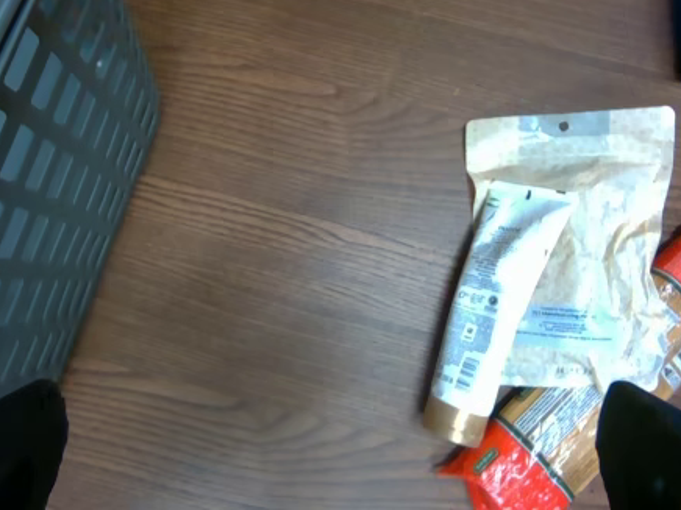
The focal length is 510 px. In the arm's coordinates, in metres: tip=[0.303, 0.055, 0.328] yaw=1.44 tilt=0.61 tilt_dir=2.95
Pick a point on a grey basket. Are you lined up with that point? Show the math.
Grey basket: pixel (19, 35)
Spot straight below the gripper: (305, 333)
Error right in the picture ≈ -0.111 m
Error up in the picture ≈ 0.118 m
Picture right, in the arm's axes = (cos(yaw), sin(yaw)) = (cos(1.44), sin(1.44)) = (0.130, 0.991)
Picture up, in the arm's axes = (-sin(yaw), cos(yaw)) = (-0.991, 0.130)
Move = error right · picture right + error up · picture up = -0.111 · (0.130, 0.991) + 0.118 · (-0.991, 0.130) = (-0.131, -0.095) m
New position = tip + move = (0.303, 0.055) + (-0.131, -0.095) = (0.172, -0.040) m
Distance to move = √((-0.131)² + (-0.095)²) = 0.162 m
Lined up (within 0.02 m)? 0.162 ≥ 0.02, so no
